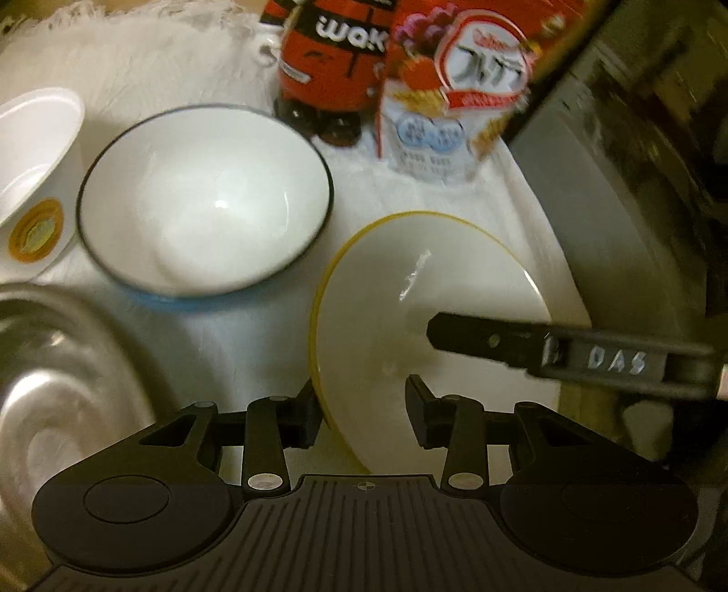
### In this picture, how far from the camera is the point at 472,277?
188 millimeters

### In this picture, how far from the camera is the point at 573,278?
287 millimeters

### In this picture, how far from the camera is the point at 154,339?
171 millimeters

### In this picture, how far from the camera is the point at 525,95?
314 millimeters

### In this picture, how far from the camera is the point at 442,143?
267 millimeters

### In this picture, how far from the camera is the point at 234,342?
190 millimeters

### What's the distance from my viewpoint to the point at 199,203?
209 millimeters

